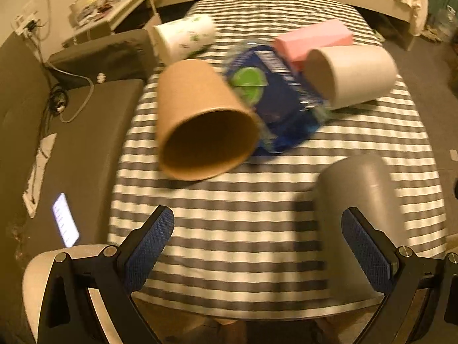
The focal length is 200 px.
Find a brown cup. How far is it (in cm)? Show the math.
Pixel: (206, 131)
Edge pixels: (201, 60), (211, 177)
Apparent span = sqrt((211 - 201)^2 + (177 - 60)^2) = 117 px
Actual span ≈ 11.1 cm
Distance from the camera = focal length * actual span / apparent span = 200 * 11.1 / 117 = 19.0 cm
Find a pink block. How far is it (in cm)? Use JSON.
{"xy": [293, 45], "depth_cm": 21.1}
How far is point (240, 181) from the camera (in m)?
0.19
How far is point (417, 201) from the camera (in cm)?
17.2
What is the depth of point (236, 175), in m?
0.20
